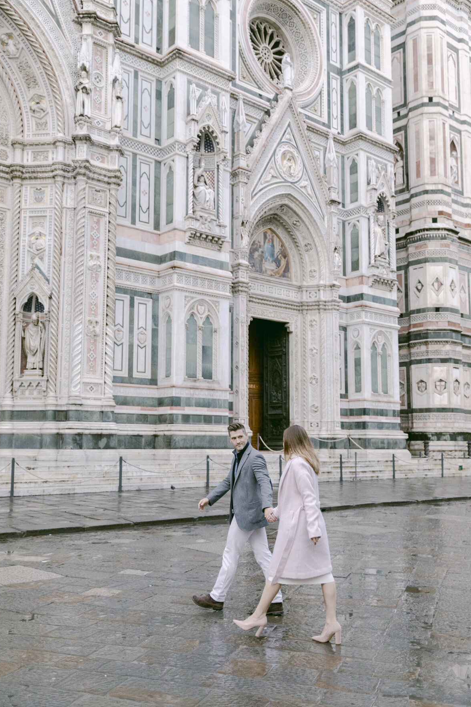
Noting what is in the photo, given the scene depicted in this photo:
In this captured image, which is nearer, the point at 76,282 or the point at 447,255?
the point at 76,282

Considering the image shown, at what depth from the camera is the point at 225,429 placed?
60.8 ft

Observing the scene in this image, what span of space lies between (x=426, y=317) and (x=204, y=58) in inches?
550

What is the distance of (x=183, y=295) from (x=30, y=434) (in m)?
5.57

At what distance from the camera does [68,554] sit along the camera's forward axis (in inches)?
285

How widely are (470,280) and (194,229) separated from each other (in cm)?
1649

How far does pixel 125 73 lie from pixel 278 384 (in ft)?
36.4

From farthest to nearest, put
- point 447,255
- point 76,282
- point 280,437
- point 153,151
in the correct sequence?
point 447,255
point 280,437
point 153,151
point 76,282

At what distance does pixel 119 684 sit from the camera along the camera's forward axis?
11.7 ft

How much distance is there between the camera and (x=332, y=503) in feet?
40.8

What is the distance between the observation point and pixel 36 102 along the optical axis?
670 inches

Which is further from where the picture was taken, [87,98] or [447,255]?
[447,255]

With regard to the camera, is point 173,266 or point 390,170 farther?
point 390,170

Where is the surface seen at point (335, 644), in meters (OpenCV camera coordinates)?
(0.65, 1.89, 4.33)

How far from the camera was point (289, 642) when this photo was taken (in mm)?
4391

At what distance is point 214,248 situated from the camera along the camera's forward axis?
1925cm

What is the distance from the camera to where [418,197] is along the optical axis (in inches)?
1130

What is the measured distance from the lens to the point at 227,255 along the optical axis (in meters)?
19.7

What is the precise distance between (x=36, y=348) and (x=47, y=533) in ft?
27.1

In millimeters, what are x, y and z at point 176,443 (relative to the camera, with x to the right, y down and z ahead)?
(-1557, 2391, 17630)

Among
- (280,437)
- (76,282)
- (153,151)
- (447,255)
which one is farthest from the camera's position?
(447,255)

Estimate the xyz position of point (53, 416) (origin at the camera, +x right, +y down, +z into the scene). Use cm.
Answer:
(-430, 148, 1571)

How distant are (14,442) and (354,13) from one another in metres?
20.4
